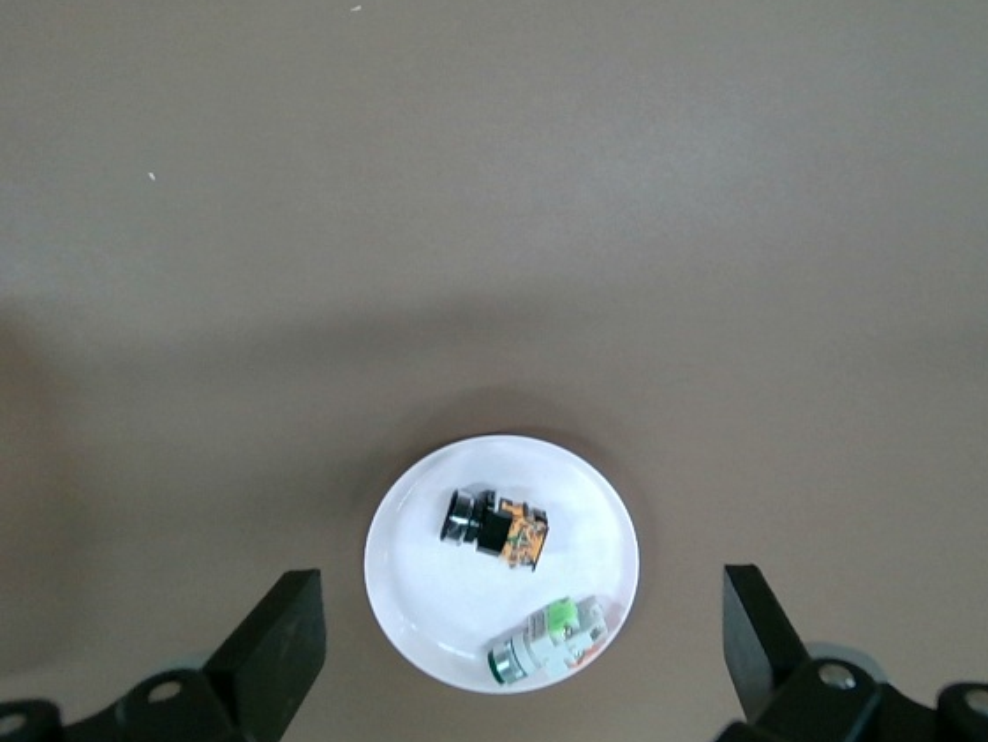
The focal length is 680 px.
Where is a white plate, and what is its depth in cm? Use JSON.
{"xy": [444, 598], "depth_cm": 47.4}
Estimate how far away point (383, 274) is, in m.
0.442
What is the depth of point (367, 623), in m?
0.473
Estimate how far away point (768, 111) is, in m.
0.441
